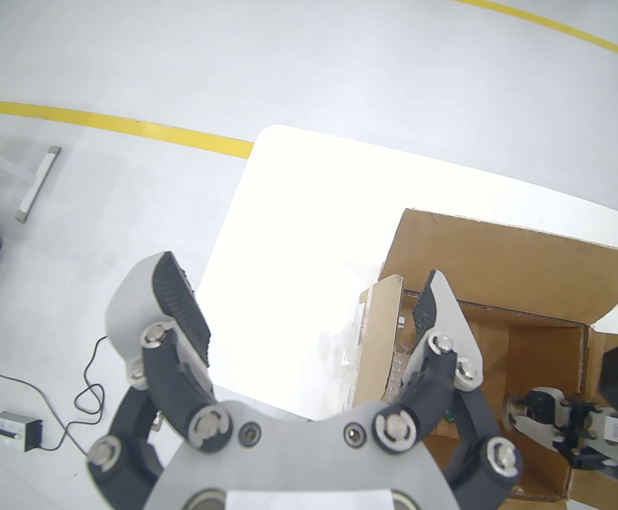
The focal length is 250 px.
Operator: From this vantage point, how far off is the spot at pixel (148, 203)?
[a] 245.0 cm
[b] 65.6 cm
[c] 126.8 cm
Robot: [c] 126.8 cm
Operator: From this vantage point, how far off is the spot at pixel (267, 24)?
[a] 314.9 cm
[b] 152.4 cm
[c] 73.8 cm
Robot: [b] 152.4 cm
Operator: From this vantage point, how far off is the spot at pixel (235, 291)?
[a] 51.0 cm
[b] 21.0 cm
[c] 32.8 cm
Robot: [a] 51.0 cm
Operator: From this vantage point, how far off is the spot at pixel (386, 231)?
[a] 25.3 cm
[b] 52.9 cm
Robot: [b] 52.9 cm
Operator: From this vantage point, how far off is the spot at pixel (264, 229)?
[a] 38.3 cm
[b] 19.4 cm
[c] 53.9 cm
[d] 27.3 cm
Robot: [c] 53.9 cm
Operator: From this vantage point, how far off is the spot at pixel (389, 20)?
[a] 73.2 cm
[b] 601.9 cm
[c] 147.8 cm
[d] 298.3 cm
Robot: [c] 147.8 cm
